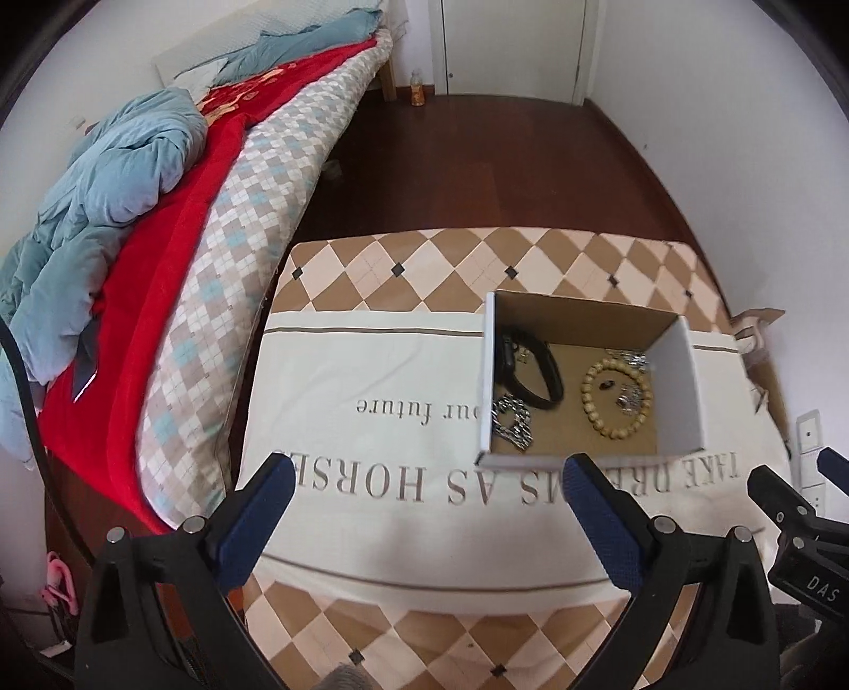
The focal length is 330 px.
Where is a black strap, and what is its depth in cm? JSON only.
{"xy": [508, 338], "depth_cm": 26.1}
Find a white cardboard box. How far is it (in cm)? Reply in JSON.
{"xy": [579, 329], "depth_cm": 26.6}
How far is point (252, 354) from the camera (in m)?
0.398
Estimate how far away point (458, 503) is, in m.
0.242
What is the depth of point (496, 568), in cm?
21.7
